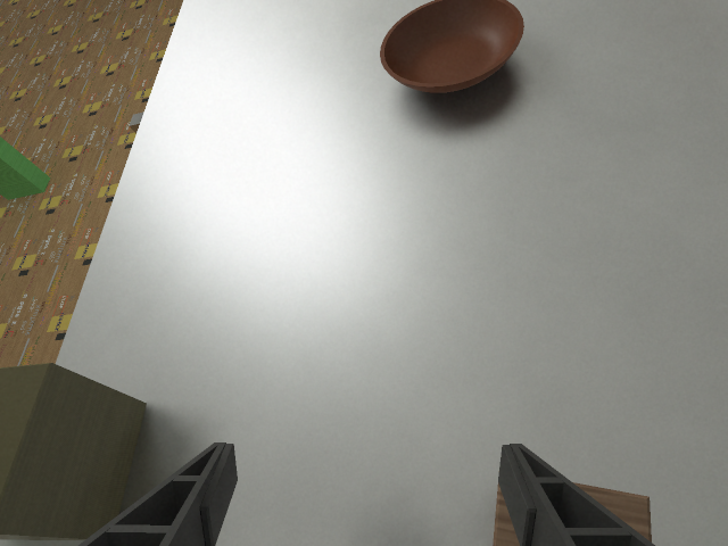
In the real scene, the block seen at (63, 452) and the bowl seen at (452, 43) are separated by 0.324 m, point to point.
In this image, the depth of the bowl seen at (452, 43) is roughly 0.330 m.
In this image, the depth of pixel (703, 270) is roughly 0.211 m.
Seen from the camera, of pixel (283, 519) and pixel (692, 505) the further one is pixel (283, 519).
The camera sees the block seen at (63, 452) at a depth of 0.203 m.
Relative to the camera, pixel (374, 422) sits at a depth of 0.217 m.
